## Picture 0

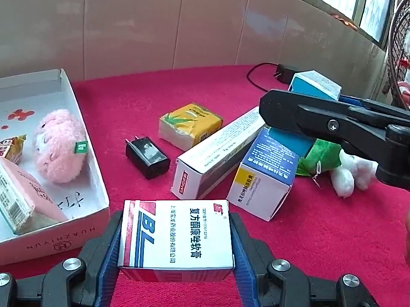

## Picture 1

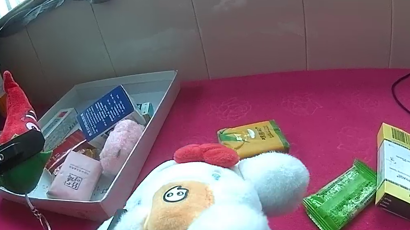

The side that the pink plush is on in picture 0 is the left.
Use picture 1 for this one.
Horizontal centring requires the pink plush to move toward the right.
